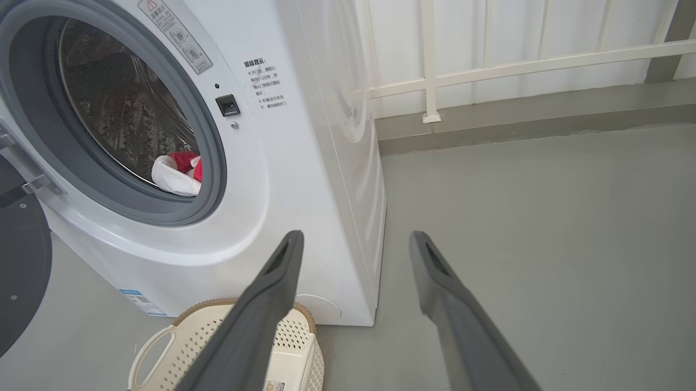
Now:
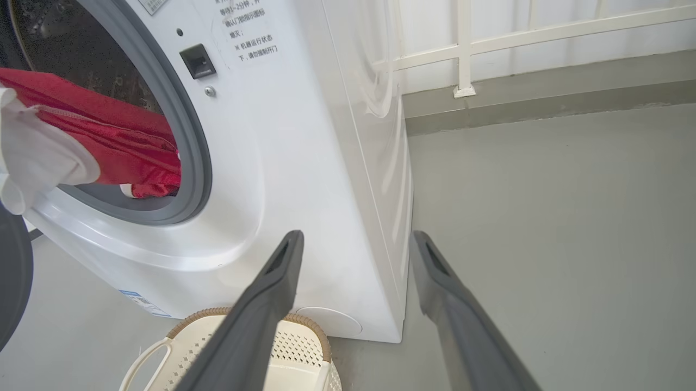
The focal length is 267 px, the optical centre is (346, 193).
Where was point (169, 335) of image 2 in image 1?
[174, 323]
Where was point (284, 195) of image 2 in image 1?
[283, 199]
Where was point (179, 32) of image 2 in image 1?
[216, 86]
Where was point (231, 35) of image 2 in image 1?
[257, 93]
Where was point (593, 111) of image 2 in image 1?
[539, 136]
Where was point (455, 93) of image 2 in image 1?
[424, 119]
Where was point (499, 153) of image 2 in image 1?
[460, 171]
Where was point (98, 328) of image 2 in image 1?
[91, 331]
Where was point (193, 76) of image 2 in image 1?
[223, 114]
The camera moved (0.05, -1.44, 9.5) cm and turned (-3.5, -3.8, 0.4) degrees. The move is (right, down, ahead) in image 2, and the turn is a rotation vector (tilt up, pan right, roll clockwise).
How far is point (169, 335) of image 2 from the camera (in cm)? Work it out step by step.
Match in image 1: (174, 323)
Lens distortion: small
Corrected for the turn = (174, 323) rotated by (3.5, 3.8, -0.4) degrees = (203, 300)
Disparity in y = 300 − 335 = -35 px
Pixels from centre = 300 − 193 = 107 px
Depth = (focal length × move down − pixels from centre × move ahead) ÷ disparity = (267 × (-1.44) − 107 × 9.5) ÷ (-35) = (-384.48 − 1016.5) ÷ (-35) = -1400.98 ÷ (-35) = 40.0 cm
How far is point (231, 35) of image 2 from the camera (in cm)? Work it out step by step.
Match in image 1: (257, 93)
Lens distortion: small
Corrected for the turn = (257, 93) rotated by (3.5, 3.8, -0.4) degrees = (274, 77)
Disparity in x = 274 − 231 = 43 px
Pixels from centre = 274 − 346 = -72 px
Depth = (focal length × move right − pixels from centre × move ahead) ÷ disparity = (267 × 0.05 − (-72) × 9.5) ÷ 43 = (13.35 − (-684)) ÷ 43 = 697.35 ÷ 43 = 16.2 cm
